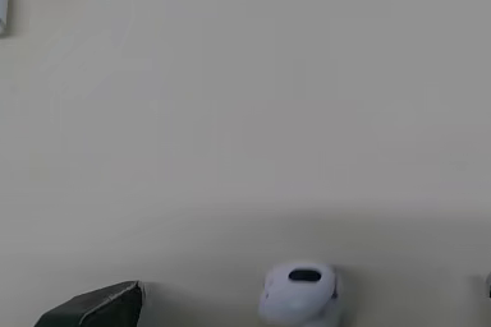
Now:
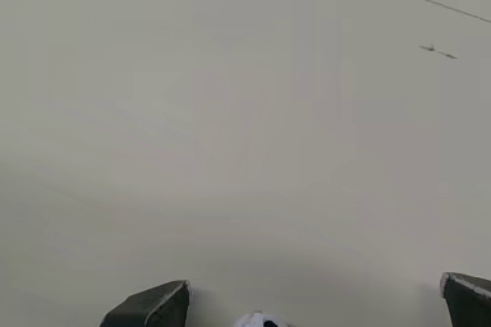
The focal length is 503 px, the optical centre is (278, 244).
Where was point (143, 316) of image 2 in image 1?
on the gripper
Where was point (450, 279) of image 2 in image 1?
on the gripper
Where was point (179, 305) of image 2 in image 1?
on the gripper
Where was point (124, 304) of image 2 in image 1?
on the gripper
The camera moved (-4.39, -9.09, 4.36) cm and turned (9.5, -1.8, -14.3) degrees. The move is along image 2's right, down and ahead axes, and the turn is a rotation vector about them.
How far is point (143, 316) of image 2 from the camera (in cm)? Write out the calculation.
Match in image 1: it moves with the camera, so can't triangulate
Depth by eye ≈ 7.6 cm
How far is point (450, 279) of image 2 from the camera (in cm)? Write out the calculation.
Match in image 1: it moves with the camera, so can't triangulate
Depth by eye ≈ 9.9 cm
